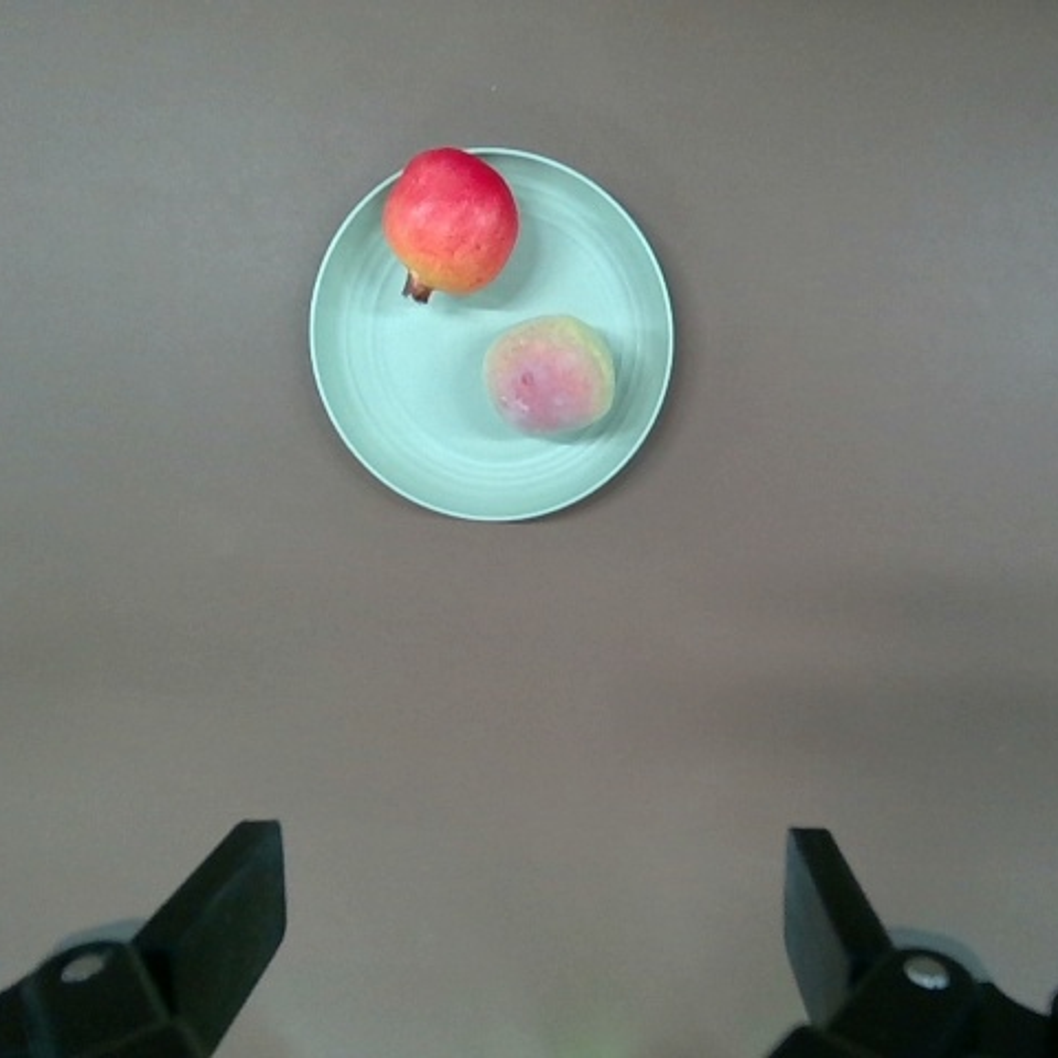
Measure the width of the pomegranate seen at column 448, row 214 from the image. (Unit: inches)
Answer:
2.9 in
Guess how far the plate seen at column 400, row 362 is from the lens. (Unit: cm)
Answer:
55.2 cm
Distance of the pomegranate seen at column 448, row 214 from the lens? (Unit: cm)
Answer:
46.9 cm
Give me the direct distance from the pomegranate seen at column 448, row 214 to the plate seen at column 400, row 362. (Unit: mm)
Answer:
115 mm
